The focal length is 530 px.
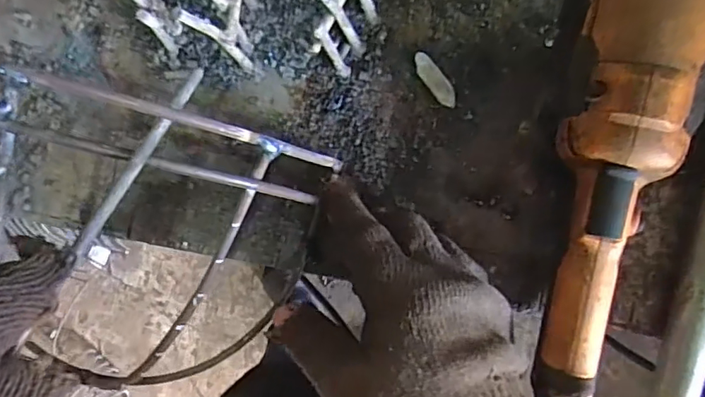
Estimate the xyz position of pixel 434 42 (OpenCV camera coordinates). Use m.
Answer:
(0.050, -0.096, 0.324)

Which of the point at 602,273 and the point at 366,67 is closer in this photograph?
the point at 602,273

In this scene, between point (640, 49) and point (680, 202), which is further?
point (680, 202)

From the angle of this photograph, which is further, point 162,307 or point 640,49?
point 162,307

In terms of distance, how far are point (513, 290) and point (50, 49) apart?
1.080ft

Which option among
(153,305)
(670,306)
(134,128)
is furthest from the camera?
(153,305)

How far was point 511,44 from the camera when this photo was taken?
1.045ft

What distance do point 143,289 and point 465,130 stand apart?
3.726 ft

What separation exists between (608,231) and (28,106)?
0.355 metres

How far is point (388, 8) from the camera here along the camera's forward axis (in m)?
0.326

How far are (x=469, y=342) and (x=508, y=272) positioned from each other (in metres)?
0.085

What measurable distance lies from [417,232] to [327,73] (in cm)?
12.0

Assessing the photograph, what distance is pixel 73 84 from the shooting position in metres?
0.339

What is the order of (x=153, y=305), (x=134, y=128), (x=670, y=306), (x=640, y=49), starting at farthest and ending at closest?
(x=153, y=305) → (x=134, y=128) → (x=670, y=306) → (x=640, y=49)

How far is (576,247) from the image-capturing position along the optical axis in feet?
0.900

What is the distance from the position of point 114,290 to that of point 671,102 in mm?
1305

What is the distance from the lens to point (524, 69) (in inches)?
12.54

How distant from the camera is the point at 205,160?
32.9 centimetres

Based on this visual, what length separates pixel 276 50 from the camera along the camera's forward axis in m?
0.330

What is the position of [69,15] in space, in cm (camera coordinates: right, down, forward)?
(-18.3, -11.8, 34.2)

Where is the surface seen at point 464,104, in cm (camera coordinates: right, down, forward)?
(6.8, -5.7, 32.0)

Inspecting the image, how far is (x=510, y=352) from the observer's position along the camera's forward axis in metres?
0.252

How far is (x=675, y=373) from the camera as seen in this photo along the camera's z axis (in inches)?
11.16
